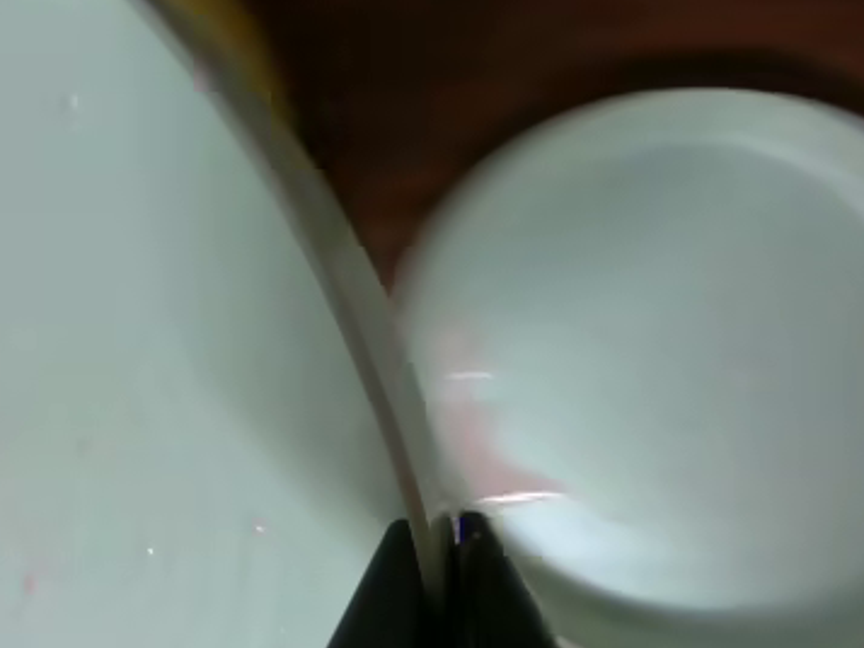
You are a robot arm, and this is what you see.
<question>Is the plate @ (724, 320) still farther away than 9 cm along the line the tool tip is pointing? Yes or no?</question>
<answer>Yes</answer>
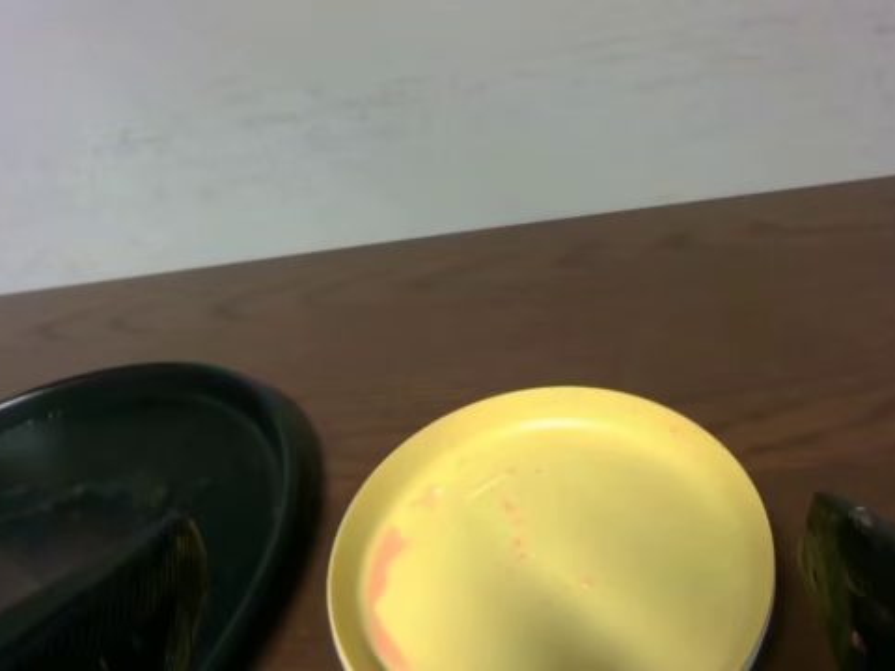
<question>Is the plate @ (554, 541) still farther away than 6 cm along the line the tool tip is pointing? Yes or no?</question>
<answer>Yes</answer>
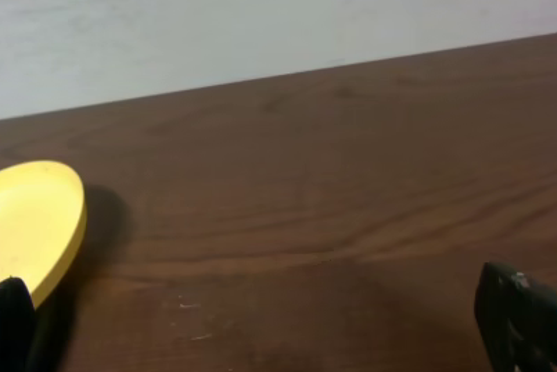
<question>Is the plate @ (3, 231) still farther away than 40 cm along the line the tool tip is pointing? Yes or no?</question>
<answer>No</answer>
